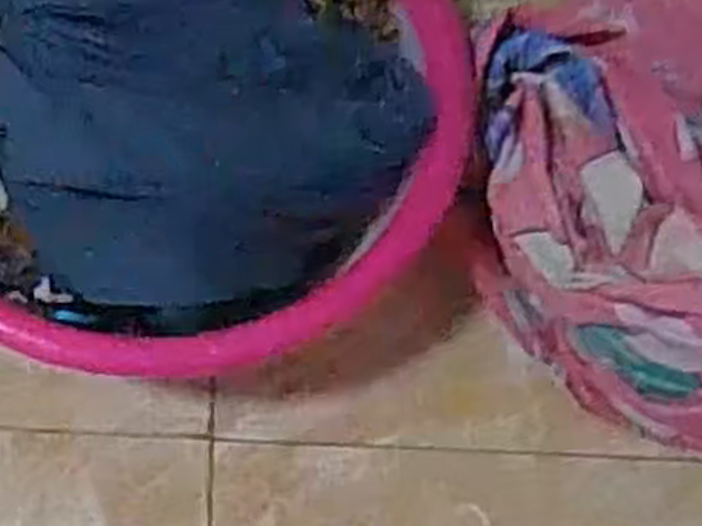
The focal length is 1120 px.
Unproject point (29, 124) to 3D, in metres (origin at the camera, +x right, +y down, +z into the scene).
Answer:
(-0.154, -0.067, 0.522)

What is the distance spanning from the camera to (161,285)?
54.2 centimetres

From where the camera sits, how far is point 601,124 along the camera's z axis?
596mm

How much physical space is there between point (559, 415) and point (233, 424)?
0.175 meters

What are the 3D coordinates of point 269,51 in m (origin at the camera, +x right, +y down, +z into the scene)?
(-0.041, -0.103, 0.551)

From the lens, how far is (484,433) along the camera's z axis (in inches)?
24.05

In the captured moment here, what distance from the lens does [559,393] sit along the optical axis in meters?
0.625

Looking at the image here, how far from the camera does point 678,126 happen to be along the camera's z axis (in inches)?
23.73

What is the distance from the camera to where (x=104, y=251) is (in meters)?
0.535

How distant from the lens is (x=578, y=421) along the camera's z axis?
0.623 meters

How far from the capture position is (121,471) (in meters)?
0.569

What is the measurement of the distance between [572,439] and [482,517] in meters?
0.068

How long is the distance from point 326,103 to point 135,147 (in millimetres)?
95

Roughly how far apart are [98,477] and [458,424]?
0.634 ft

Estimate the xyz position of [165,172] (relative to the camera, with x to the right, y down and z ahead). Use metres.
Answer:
(-0.091, -0.045, 0.540)

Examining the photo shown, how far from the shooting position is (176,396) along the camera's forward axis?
1.941ft
